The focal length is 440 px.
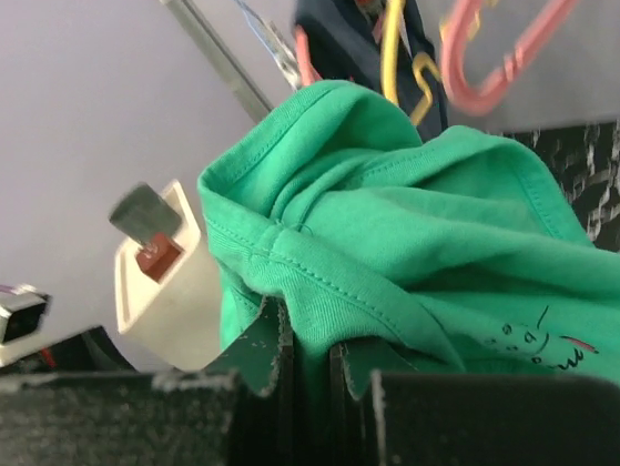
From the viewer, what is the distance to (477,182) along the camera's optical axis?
161 mm

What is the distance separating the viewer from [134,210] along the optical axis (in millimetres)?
716

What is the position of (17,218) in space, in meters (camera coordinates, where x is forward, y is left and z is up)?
(0.758, 0.509, 0.026)

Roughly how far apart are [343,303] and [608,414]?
0.210 feet

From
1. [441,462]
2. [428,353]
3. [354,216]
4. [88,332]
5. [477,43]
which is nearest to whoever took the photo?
[441,462]

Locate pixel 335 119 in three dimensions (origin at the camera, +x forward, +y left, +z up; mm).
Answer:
(146, -9, 38)

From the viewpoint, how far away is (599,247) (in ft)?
1.88

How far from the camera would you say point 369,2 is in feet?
1.66

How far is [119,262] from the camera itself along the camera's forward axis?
81.2cm

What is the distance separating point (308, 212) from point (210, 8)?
3.127ft

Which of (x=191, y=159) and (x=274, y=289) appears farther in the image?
(x=191, y=159)

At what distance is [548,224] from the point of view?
15.7 cm

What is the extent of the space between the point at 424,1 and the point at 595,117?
34.4 centimetres

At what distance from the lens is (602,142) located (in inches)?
26.67

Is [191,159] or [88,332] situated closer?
[88,332]

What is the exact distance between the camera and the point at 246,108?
75.8 centimetres

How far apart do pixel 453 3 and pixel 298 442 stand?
747mm

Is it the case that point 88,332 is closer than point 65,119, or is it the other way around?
point 88,332

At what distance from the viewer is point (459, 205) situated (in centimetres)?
14.6

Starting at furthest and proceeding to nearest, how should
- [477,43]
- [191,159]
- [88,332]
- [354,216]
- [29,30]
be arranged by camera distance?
[191,159] > [29,30] > [477,43] > [88,332] > [354,216]

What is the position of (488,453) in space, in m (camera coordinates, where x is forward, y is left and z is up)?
(0.030, -0.013, -0.015)

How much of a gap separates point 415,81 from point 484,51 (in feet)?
0.86

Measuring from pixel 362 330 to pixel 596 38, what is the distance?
0.72 meters
